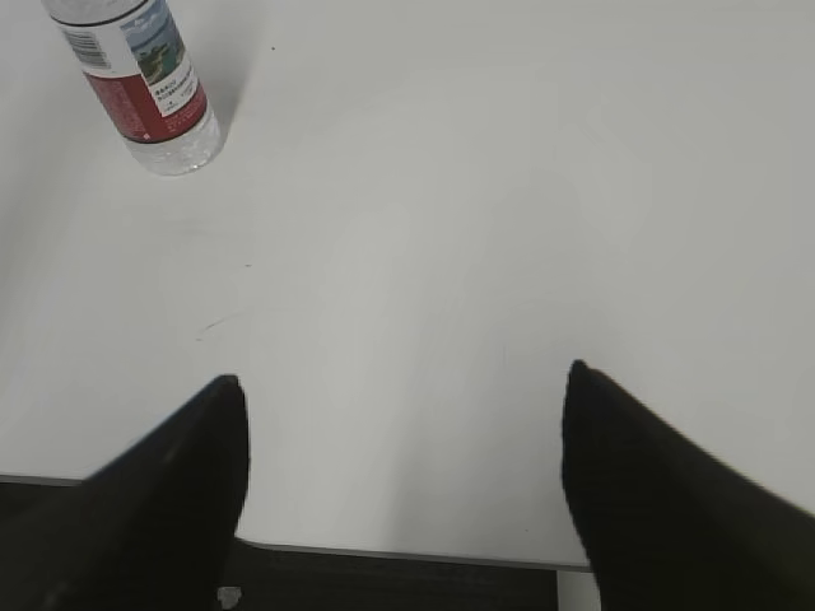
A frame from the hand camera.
Please give the three-axis offset from the jaws to the bottle.
A: 153mm to the left, 48mm down, 288mm forward
B: 153mm to the right, 48mm up, 288mm forward
C: 153mm to the right, 48mm down, 288mm forward
D: 153mm to the left, 48mm up, 288mm forward
=> D
